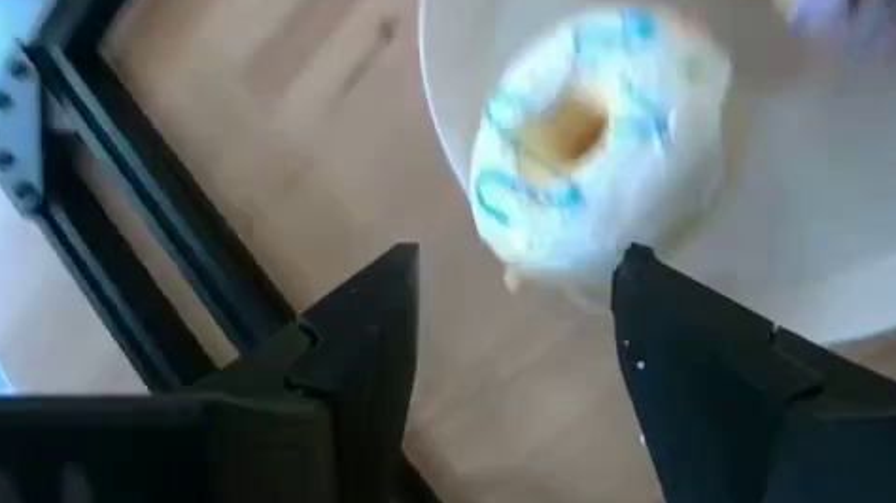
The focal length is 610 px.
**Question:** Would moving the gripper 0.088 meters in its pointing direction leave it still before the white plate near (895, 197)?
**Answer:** No.

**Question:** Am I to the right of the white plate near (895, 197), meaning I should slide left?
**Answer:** No.

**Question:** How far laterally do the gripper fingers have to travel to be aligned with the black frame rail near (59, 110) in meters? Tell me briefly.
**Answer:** Maybe 0.199 meters left.

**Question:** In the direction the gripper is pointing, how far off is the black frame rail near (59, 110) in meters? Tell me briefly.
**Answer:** Approx. 0.174 meters.

